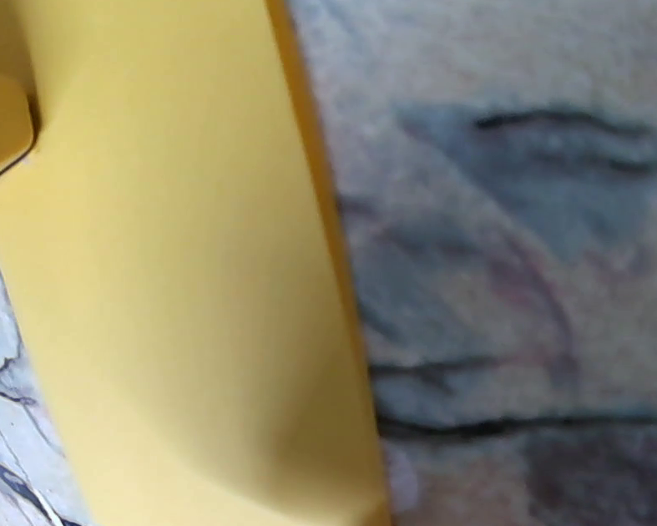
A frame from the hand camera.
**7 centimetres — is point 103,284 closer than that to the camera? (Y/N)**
N

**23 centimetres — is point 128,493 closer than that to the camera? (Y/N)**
Y

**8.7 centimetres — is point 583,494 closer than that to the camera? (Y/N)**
Y

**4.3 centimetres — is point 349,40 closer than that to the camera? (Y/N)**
N

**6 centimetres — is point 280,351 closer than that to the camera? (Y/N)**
N

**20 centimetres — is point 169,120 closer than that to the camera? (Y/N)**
Y

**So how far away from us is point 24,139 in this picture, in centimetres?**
~10.0 centimetres

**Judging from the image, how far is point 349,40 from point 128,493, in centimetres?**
~11.6 centimetres

